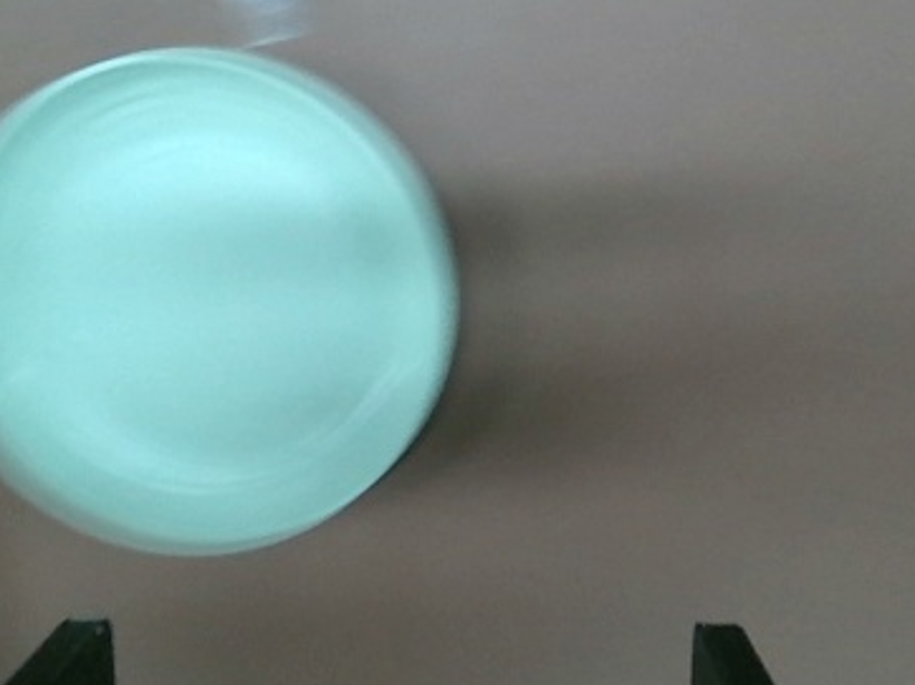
Determine whether the plate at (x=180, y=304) is positioned to the right of the gripper in the frame. Answer: no
How far should the end effector advance along its axis to be level with the plate, in centimetres? Leave out the unit. Answer: 23.6
Teleop check: in the wrist view, should I jog up or down to line up with the plate, and how far, in centimetres? Leave out the unit. Count up as positive. Answer: 2.9
